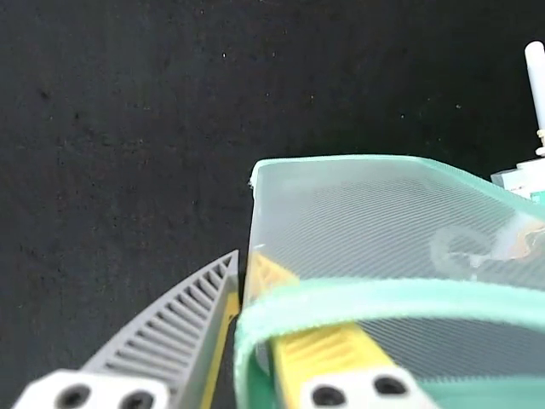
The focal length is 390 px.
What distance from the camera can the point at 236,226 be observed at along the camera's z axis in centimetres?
28.3

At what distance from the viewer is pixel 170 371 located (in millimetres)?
79

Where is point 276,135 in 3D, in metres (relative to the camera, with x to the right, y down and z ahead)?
(0.009, -0.046, 0.278)

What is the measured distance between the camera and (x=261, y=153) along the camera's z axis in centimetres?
27.9

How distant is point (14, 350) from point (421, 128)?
341 mm

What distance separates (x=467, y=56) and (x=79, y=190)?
11.51 inches

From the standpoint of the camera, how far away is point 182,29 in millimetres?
277

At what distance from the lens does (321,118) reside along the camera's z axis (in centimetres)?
27.7

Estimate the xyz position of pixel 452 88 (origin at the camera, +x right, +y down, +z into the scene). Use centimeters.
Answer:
(13.4, -7.9, 27.6)

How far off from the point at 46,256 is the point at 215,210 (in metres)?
0.128

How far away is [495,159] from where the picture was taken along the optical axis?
0.279 metres

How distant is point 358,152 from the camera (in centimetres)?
27.7

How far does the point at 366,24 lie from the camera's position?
0.274m

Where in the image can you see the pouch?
(383, 230)

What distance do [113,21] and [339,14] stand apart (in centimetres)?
16.0
